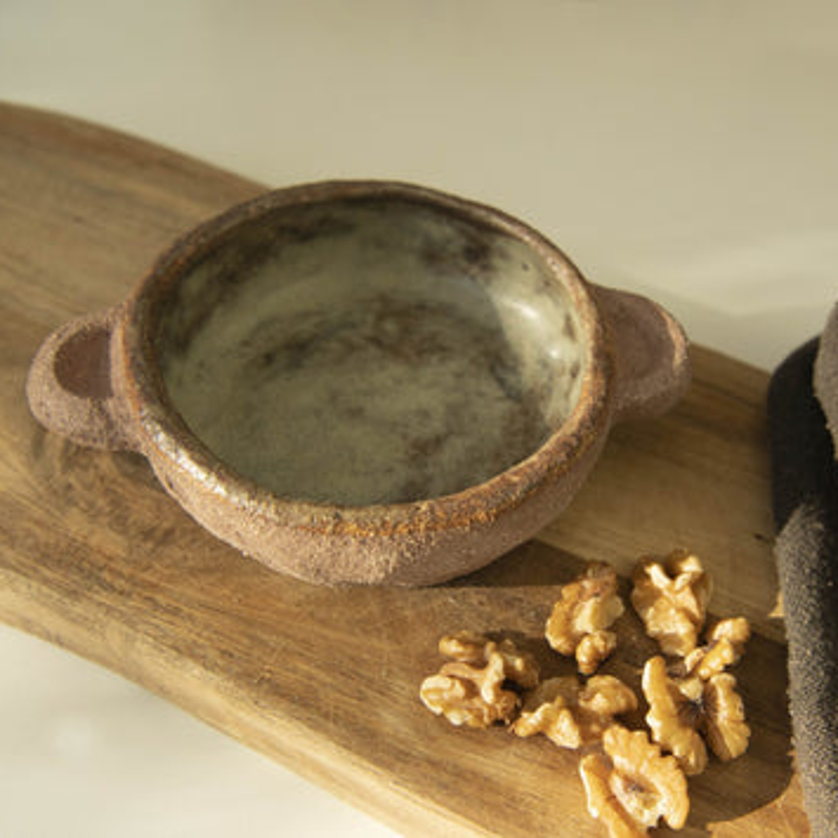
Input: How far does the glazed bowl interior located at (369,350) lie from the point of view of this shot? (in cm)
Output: I'd say 51.0 centimetres.
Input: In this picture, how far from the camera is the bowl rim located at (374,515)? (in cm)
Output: Somewhere near 40.9 centimetres.
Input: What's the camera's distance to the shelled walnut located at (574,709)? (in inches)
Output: Its depth is about 17.1 inches.
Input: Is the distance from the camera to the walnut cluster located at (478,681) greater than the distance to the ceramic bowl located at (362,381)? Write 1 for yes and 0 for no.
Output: 0
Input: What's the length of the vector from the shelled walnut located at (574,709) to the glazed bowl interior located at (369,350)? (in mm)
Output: I get 125 millimetres.
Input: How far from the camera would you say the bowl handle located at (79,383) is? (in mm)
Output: Estimated at 454 millimetres.
